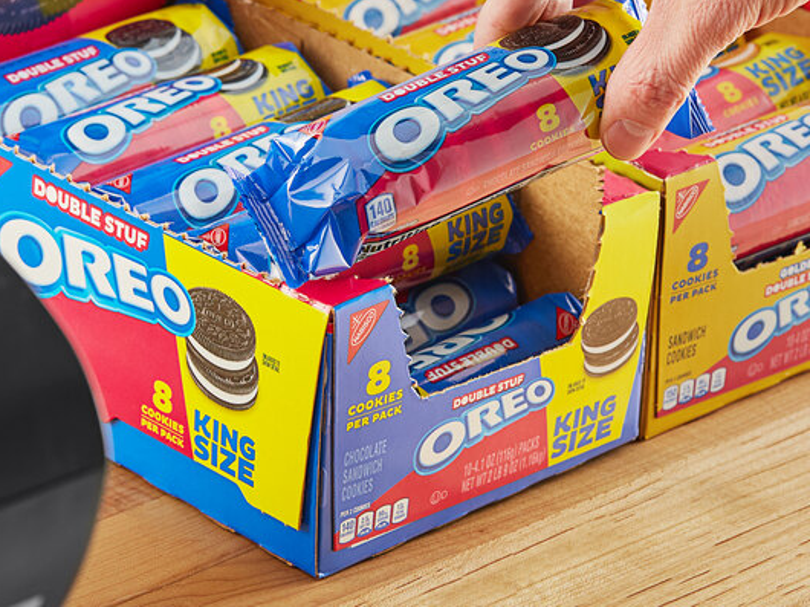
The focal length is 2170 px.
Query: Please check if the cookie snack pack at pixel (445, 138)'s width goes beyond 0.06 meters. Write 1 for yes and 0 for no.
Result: 0
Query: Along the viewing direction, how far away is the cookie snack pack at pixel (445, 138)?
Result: roughly 0.750 meters
